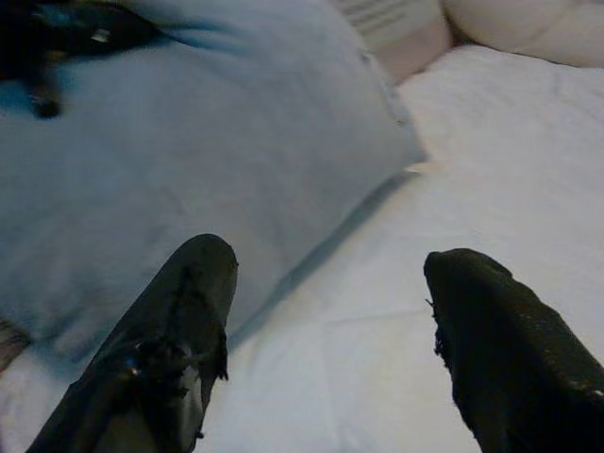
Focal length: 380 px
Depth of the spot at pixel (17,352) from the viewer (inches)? Around 10.7 inches.
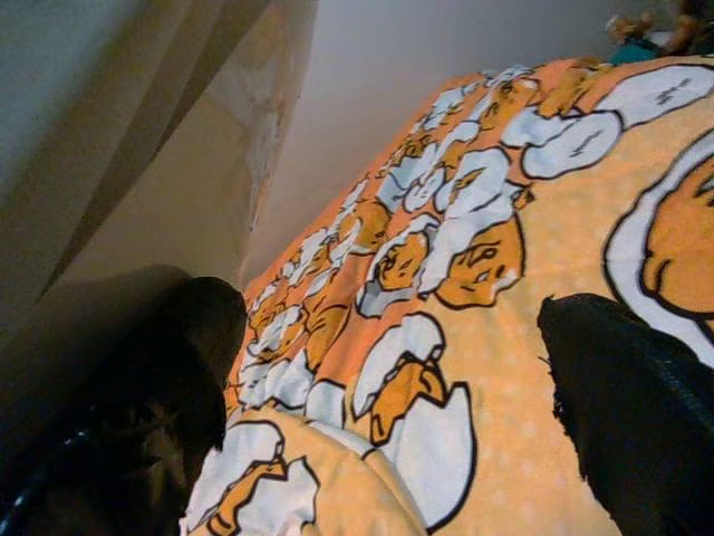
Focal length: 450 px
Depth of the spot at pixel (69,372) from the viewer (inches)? Around 2.6 inches.
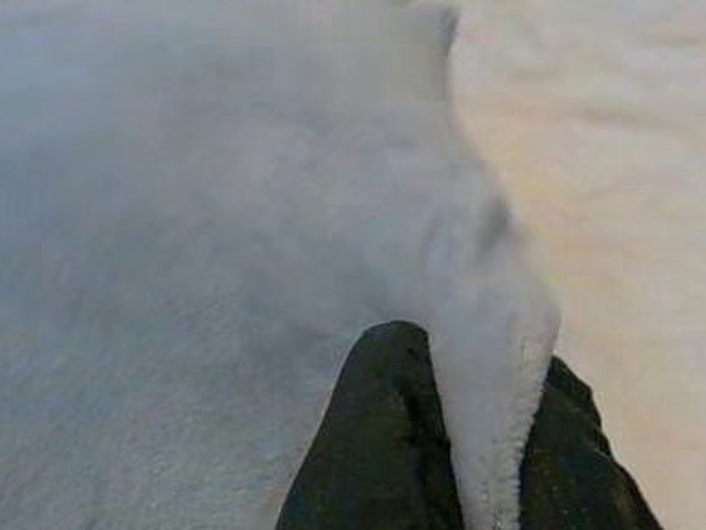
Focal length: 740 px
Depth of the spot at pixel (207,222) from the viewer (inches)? Around 4.8 inches.
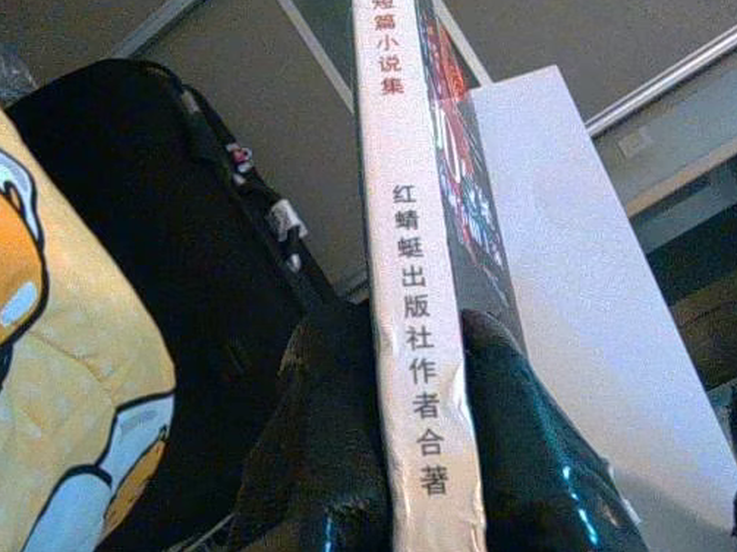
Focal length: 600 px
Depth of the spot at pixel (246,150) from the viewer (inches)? Around 38.7 inches.
